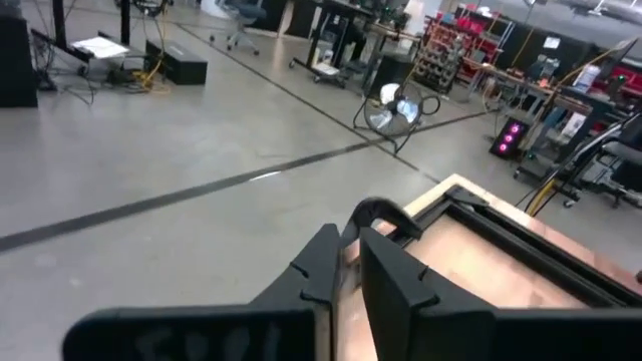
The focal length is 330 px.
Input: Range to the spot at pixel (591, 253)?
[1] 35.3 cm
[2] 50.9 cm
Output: 2
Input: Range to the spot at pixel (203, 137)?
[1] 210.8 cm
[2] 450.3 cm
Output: 1
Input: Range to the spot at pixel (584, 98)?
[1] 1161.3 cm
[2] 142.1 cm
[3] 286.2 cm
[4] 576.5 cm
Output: 3
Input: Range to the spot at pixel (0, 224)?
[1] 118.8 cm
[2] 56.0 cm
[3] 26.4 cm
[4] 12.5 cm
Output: 1
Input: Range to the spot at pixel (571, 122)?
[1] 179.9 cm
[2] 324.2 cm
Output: 2
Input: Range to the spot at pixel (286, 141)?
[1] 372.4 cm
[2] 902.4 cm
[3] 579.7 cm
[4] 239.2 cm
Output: 4
